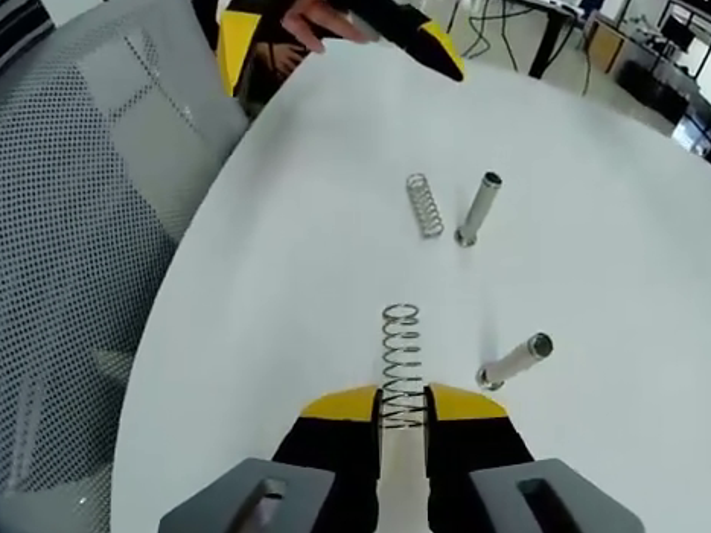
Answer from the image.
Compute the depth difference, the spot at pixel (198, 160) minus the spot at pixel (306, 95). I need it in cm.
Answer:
around -8.2 cm
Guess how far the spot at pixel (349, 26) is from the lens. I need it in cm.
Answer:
around 20.5 cm
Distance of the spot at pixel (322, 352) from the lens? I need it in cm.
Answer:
around 17.1 cm
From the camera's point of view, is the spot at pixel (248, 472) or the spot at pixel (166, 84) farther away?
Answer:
the spot at pixel (166, 84)
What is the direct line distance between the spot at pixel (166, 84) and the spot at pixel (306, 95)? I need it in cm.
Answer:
around 16.8 cm
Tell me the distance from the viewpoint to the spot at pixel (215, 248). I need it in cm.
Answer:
around 20.4 cm
